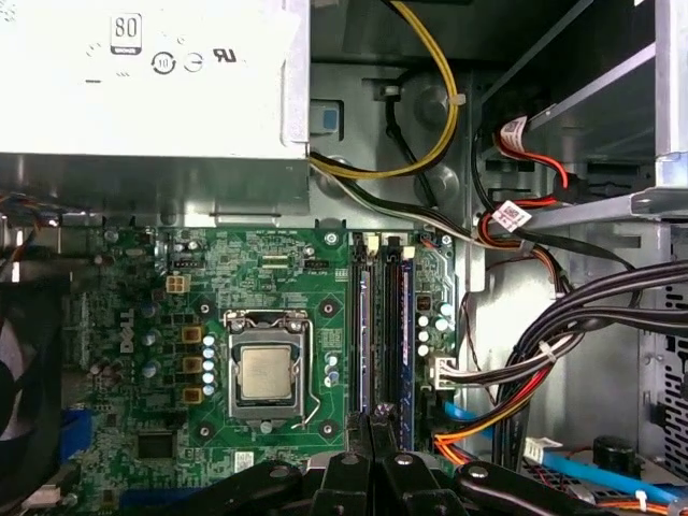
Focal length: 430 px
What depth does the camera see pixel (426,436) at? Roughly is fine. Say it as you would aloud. Two hundred fifty millimetres
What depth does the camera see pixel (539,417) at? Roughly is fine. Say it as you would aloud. Two hundred ninety-three millimetres
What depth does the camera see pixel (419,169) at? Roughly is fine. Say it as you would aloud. Two hundred twenty-nine millimetres
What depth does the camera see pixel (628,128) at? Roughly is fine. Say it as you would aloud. Two hundred seven millimetres
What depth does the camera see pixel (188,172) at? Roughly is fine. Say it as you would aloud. One hundred forty-two millimetres
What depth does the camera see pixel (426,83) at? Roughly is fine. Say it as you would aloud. Two hundred seventy-nine millimetres
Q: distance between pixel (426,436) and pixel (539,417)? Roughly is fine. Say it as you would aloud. Ninety-seven millimetres
